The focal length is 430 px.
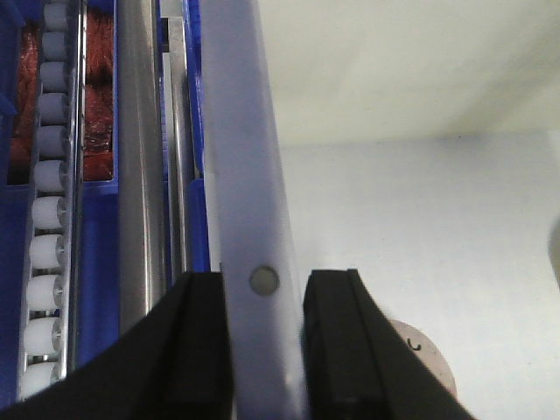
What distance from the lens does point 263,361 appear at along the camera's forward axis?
0.266ft

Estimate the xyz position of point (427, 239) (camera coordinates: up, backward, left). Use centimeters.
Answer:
(-3.8, -34.4, -12.5)

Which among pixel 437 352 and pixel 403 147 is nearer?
pixel 437 352

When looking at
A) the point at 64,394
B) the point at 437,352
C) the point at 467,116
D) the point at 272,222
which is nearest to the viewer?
the point at 64,394

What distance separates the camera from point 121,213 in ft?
1.13

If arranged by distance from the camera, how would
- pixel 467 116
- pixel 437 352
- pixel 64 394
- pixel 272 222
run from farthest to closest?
pixel 467 116, pixel 437 352, pixel 272 222, pixel 64 394

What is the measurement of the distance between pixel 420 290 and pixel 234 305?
0.929 feet

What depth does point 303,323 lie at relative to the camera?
3.32 inches

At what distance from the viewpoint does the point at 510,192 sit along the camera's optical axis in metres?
0.36

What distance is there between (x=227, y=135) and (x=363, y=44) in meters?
0.18

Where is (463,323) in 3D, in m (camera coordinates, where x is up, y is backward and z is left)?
(-0.098, -0.322, -0.143)

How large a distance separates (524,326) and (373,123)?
0.19 metres

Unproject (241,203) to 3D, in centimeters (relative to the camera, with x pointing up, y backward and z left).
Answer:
(-0.2, -8.7, 0.6)

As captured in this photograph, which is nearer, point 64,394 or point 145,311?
point 64,394

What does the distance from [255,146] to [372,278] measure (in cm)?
26.5

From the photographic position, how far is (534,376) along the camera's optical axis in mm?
317

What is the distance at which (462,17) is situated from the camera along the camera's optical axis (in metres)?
0.24

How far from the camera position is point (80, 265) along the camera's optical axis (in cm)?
37.9

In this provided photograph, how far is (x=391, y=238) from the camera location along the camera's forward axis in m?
0.34

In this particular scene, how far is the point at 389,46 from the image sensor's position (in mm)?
254

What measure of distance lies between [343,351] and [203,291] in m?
0.04

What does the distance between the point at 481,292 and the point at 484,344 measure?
0.122 ft

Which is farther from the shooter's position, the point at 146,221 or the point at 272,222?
the point at 146,221
